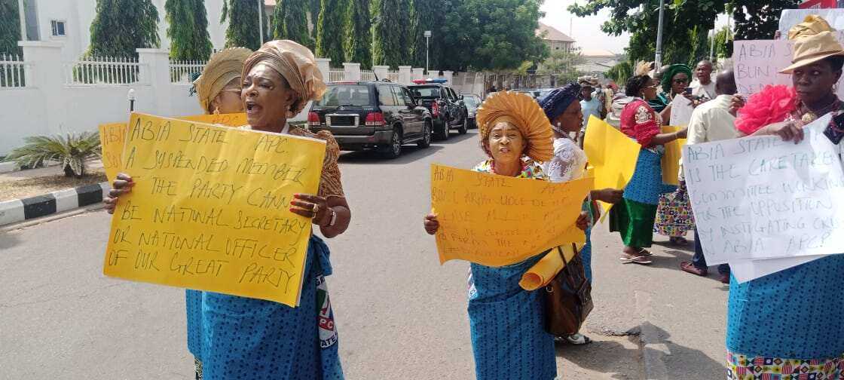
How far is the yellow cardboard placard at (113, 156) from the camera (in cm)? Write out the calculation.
Opposite edges: (111, 122), (111, 182)
Actual size ≈ 23.6 cm
Apparent size = 182 - 122 = 60 px
Focal length ≈ 660 px
Distance = focal length × actual size / apparent size = 660 × 23.6 / 60 = 259.6 cm
